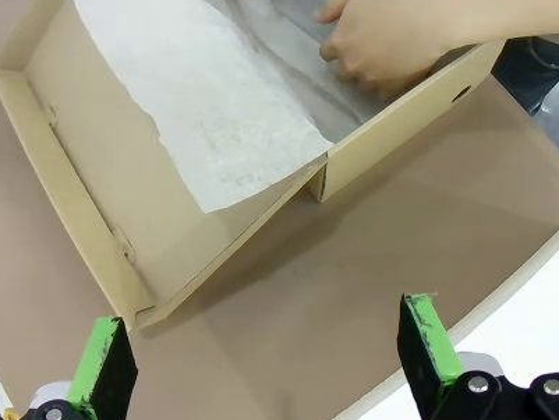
From where this photo was taken, how far away is the point at 357,41? Report lengths in cm. Digits only.
39.2

distance from camera to the point at 399,200? Report lengths in cm. Digits only.
46.2

How long would a straight line from the point at 462,406 to the point at 399,200 be? Report lengths in cm. Digits only.
38.2

Which is further off, the point at 551,228 or the point at 239,59?
point at 551,228

Depth reading at the point at 36,145? Report lengths in cm. Digits only.
46.0

What's the z-distance of the point at 548,53 from the camera? Report lengths in cm. Digits only.
64.5

The point at 462,406 is how far from the camera? Report lengths in cm. Digits only.
9.1

